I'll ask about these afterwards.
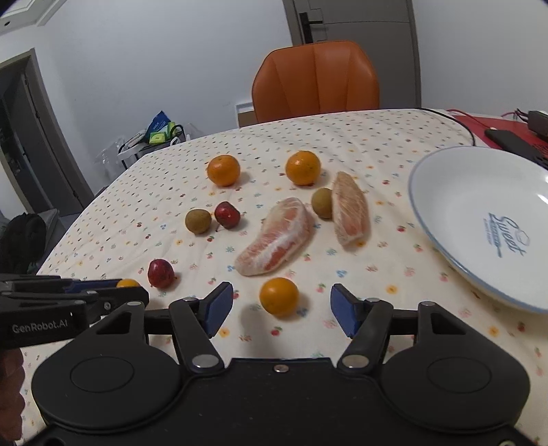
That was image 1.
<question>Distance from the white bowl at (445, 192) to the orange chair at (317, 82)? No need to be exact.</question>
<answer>855 mm</answer>
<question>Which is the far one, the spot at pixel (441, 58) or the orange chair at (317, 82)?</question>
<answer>the spot at pixel (441, 58)</answer>
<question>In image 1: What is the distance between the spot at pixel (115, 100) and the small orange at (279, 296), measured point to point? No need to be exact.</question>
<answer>2503 mm</answer>
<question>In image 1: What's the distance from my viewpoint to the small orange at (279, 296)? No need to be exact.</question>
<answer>158 mm</answer>
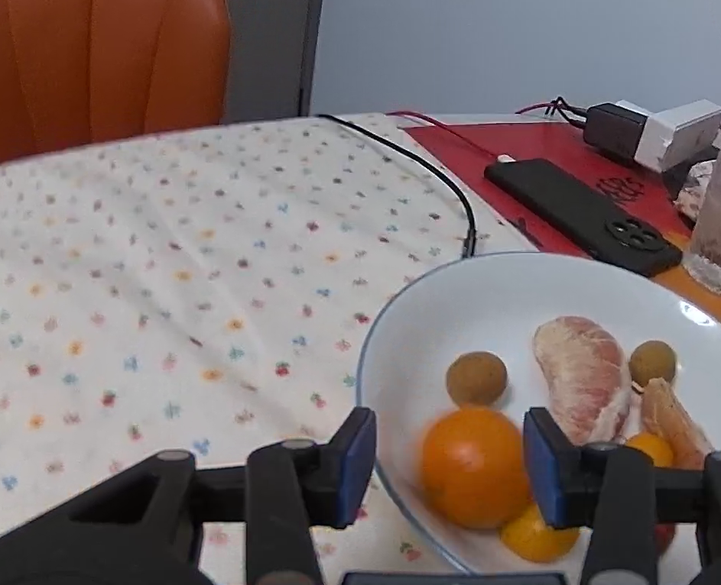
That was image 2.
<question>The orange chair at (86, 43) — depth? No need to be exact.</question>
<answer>790 mm</answer>
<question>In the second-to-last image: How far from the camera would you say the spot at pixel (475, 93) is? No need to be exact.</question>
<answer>826 mm</answer>
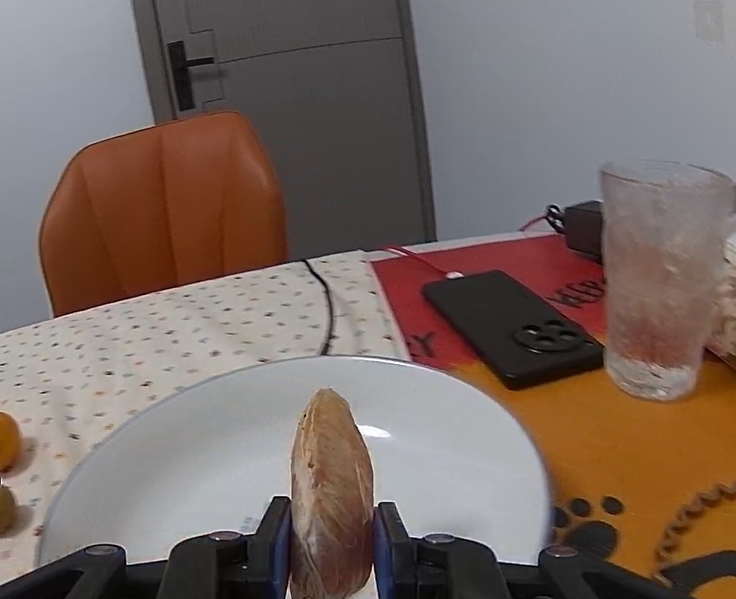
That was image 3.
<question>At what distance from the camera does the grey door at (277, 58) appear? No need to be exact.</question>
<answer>1758 mm</answer>
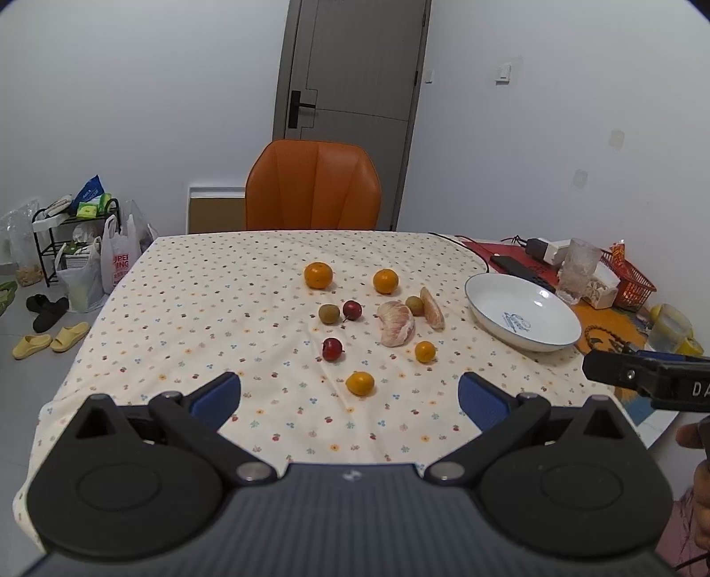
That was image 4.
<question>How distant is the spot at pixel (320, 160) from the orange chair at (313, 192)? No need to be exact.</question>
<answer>126 mm</answer>
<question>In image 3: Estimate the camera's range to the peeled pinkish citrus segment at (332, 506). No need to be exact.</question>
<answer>122 mm</answer>
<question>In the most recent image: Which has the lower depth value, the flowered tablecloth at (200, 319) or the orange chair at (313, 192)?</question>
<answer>the flowered tablecloth</answer>
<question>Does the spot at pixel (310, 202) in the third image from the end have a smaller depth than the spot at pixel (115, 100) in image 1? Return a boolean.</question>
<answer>true</answer>
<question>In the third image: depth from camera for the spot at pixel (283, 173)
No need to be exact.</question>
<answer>1908 mm</answer>
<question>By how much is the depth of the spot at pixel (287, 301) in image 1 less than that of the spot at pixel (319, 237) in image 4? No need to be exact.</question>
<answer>545 mm</answer>
